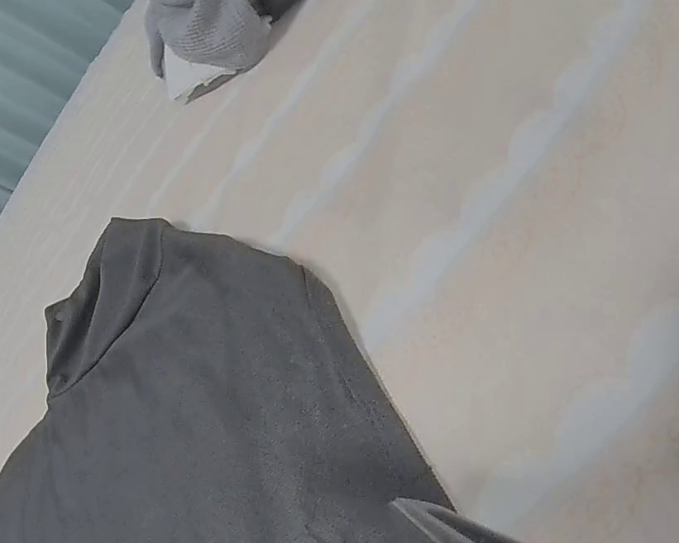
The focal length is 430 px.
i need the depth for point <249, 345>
19 cm
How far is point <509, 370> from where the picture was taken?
13 cm
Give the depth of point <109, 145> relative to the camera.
49 cm
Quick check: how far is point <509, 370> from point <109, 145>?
53 cm
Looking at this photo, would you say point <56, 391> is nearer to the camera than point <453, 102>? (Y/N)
N
